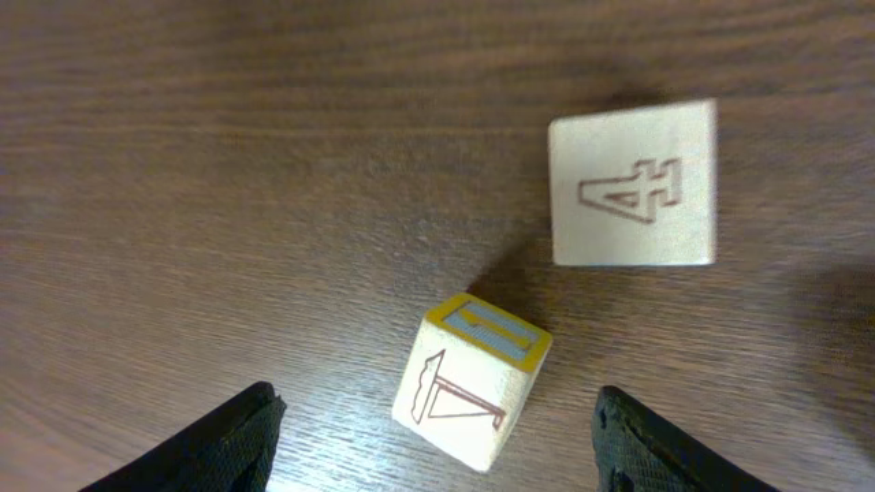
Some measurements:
The distance separating the tan block near 479,353 from the fingertips is 1.8 cm.
